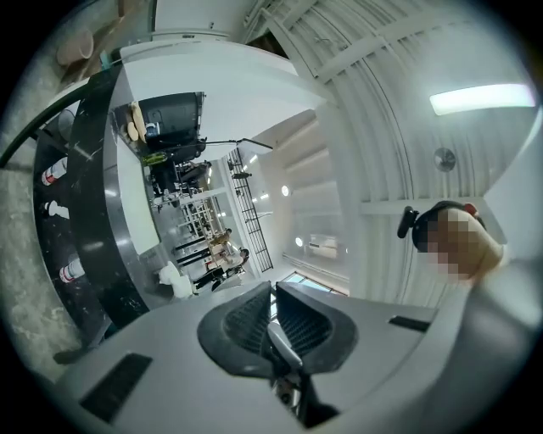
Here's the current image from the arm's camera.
The camera is separated from the spot at pixel x=312, y=284 by 18.4 ft.
The camera sees the spot at pixel x=317, y=247 at a depth of 20.3 ft.
Between the spot at pixel x=355, y=133 and the spot at pixel x=312, y=284, the distance is 20.1 ft.
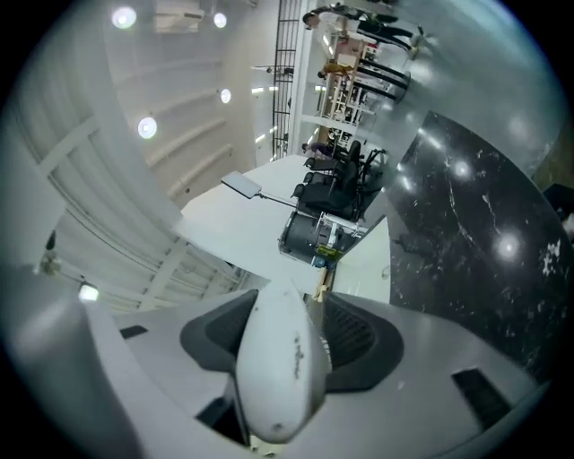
The camera is separated from the spot at pixel x=222, y=255 by 4.7 ft.
The camera sees the spot at pixel x=368, y=176 at a depth of 6.9 ft.
Between the spot at pixel x=321, y=168 and the spot at pixel x=407, y=255, the distance is 7.2 ft.
